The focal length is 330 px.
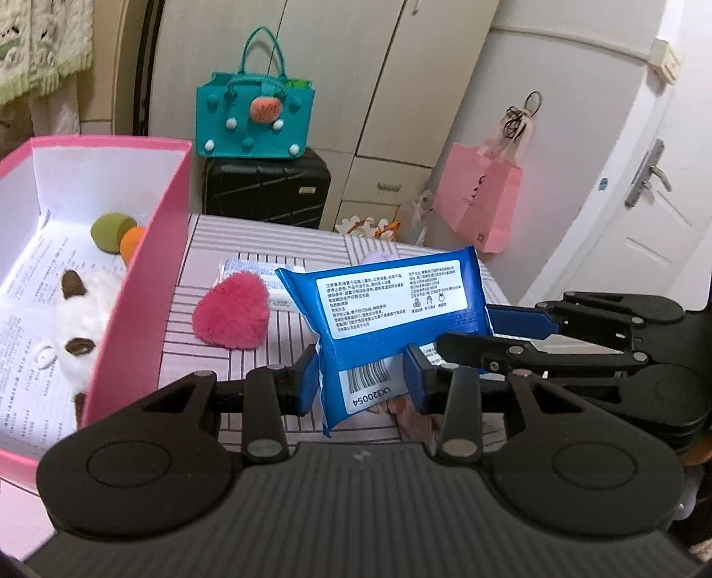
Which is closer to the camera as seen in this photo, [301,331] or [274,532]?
[274,532]

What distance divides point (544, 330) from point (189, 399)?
0.178 metres

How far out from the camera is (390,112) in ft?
3.309

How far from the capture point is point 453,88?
1.002 m

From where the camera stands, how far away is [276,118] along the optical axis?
72.3cm

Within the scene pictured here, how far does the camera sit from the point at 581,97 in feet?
2.010

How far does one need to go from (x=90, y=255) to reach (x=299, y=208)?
681mm

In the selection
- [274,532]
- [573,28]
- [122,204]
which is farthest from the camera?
[573,28]

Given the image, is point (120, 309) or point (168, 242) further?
point (168, 242)

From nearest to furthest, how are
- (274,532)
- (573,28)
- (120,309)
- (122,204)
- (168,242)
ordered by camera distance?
1. (274,532)
2. (120,309)
3. (168,242)
4. (122,204)
5. (573,28)

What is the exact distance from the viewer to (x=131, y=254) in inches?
9.59

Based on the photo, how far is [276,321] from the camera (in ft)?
0.910

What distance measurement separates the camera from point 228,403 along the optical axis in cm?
8.5

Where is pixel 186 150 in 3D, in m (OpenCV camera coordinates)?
(-0.153, -0.110, 0.252)

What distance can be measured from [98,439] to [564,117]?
96.9cm

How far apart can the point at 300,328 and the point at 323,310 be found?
0.140 meters

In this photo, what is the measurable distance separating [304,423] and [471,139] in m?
1.091

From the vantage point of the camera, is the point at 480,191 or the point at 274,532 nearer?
the point at 274,532

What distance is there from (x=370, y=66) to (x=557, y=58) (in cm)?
56.6

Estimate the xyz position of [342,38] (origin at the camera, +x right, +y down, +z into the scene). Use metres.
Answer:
(-0.048, -0.689, 0.788)

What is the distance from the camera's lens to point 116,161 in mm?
239

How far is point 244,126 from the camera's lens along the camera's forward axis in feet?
2.362

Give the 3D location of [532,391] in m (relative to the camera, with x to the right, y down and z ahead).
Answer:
(0.048, 0.032, 0.079)
